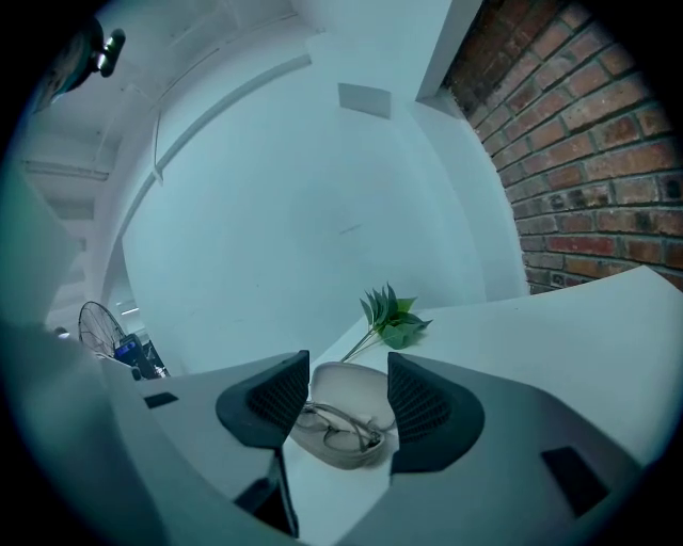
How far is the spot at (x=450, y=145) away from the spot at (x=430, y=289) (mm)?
Best guess: 543 millimeters.
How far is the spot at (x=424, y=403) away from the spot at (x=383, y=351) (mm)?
Best guess: 287 millimeters.
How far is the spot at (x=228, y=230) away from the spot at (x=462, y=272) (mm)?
Best guess: 1029 millimeters.
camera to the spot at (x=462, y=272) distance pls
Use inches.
Its depth is about 21.1 inches.
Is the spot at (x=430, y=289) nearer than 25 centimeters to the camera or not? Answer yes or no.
No
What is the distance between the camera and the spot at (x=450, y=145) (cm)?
The spot at (x=450, y=145) sits about 40.1 centimeters away.
